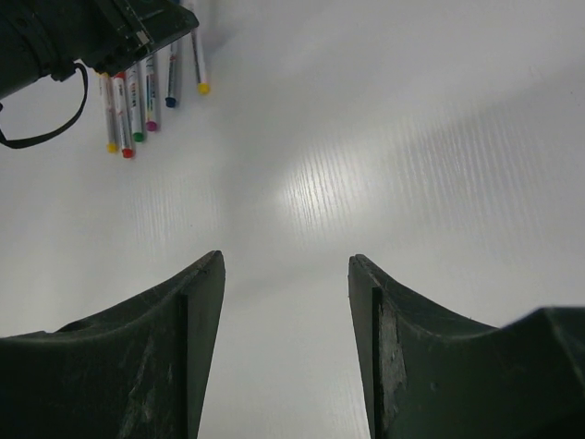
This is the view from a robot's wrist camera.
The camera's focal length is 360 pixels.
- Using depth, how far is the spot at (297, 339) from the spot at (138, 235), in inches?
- approx 8.2 inches
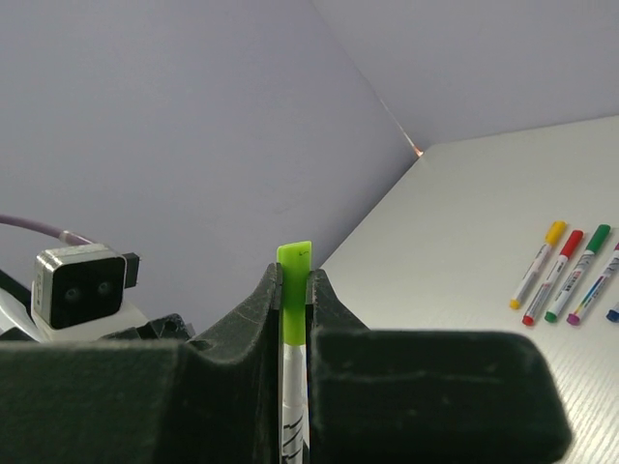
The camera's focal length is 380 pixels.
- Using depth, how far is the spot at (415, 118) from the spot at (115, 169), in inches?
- approx 26.2 inches
